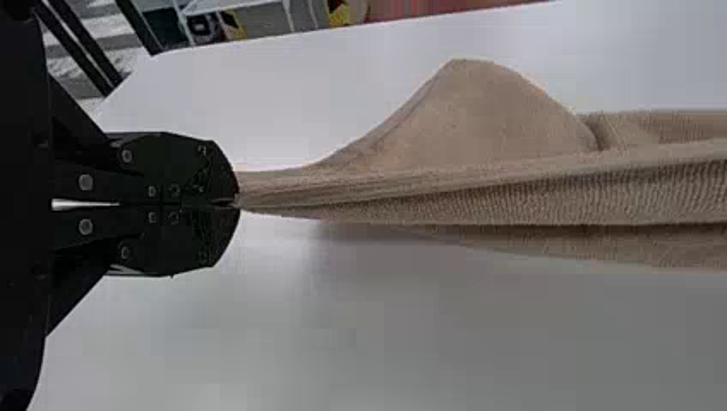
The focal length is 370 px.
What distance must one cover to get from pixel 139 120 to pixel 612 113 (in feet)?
1.578

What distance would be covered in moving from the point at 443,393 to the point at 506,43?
359 mm

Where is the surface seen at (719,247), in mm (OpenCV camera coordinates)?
(192, 24, 198)

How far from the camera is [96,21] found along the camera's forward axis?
362.7 cm

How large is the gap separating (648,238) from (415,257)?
13.3cm

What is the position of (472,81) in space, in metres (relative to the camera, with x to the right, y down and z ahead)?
(0.098, -0.111, 0.334)

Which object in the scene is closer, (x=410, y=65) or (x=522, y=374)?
(x=522, y=374)

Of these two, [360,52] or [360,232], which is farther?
[360,52]

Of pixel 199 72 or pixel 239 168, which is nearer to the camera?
pixel 239 168

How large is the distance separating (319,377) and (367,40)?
39.9 centimetres

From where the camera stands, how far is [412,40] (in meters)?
0.443

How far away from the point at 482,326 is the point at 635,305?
81mm

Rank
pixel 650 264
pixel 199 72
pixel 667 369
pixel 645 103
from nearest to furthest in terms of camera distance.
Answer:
pixel 667 369 < pixel 650 264 < pixel 645 103 < pixel 199 72

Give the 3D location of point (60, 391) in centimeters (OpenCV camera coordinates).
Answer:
(-19.0, 11.8, 23.1)

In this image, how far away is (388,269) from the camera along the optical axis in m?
0.242

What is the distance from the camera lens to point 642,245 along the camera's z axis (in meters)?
0.208

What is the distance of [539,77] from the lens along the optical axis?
0.346 metres

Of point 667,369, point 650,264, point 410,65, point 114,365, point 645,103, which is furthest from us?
point 410,65

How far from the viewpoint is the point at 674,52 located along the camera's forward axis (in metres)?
0.333

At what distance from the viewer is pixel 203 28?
2.244m

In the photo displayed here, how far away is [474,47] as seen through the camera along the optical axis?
0.405 meters

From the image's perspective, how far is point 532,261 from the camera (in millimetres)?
224

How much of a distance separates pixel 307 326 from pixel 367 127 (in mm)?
192
